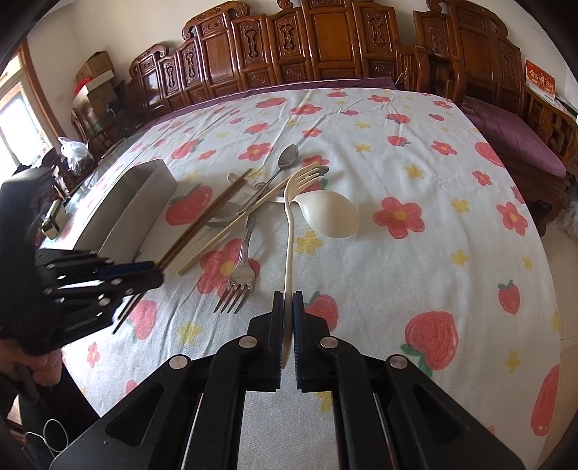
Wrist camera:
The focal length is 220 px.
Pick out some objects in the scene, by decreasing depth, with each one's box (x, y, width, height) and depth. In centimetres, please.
silver metal spoon: [237, 144, 62, 71]; 29.3 cm
silver metal spoon: [206, 201, 34, 27]; 25.8 cm
silver metal fork: [214, 210, 44, 104]; 19.9 cm
white plastic spoon: [293, 190, 68, 48]; 19.9 cm

